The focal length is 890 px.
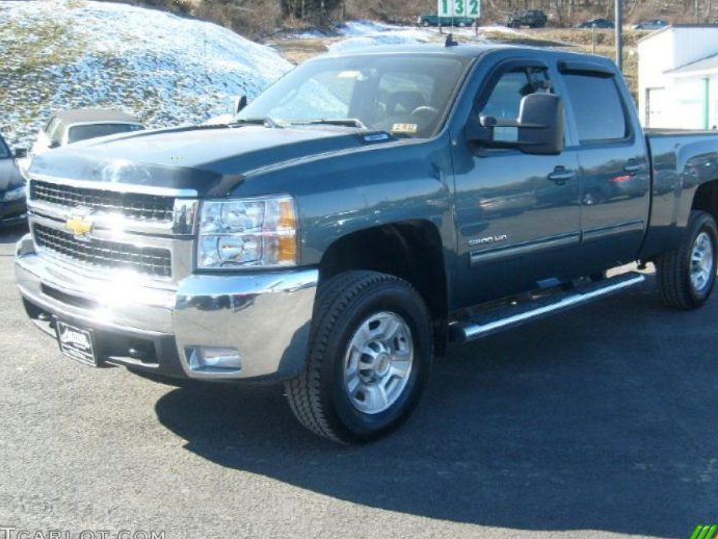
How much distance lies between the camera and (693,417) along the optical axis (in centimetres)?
502

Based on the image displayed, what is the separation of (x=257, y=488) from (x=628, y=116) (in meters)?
4.12

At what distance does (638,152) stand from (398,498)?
367cm

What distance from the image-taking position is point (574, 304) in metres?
5.91

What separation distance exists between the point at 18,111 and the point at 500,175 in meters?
22.6

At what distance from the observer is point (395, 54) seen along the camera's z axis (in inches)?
225

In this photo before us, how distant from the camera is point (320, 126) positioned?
17.1 ft

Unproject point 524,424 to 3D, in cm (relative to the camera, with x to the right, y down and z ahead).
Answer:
(91, 85, 493)

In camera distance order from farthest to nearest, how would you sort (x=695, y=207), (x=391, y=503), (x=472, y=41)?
1. (x=695, y=207)
2. (x=472, y=41)
3. (x=391, y=503)

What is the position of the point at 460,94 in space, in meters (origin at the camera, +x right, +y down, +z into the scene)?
(0.60, -1.03, 5.21)

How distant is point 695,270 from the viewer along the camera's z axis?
7.69 meters

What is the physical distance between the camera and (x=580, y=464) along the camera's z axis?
172 inches

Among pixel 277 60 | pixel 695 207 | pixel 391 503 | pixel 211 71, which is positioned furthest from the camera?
pixel 277 60

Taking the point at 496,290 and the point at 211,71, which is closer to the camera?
the point at 496,290

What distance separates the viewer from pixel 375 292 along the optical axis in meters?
4.41

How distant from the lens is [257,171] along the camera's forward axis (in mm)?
4152

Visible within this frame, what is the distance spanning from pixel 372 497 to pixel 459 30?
181 ft

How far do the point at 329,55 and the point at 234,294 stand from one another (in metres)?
2.69

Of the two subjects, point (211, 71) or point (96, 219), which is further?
point (211, 71)

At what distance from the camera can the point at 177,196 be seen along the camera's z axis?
4.08 metres

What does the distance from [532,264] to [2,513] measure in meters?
3.34

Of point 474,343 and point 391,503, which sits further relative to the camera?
point 474,343

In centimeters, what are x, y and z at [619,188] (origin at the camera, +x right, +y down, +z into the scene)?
(185, -57, 629)
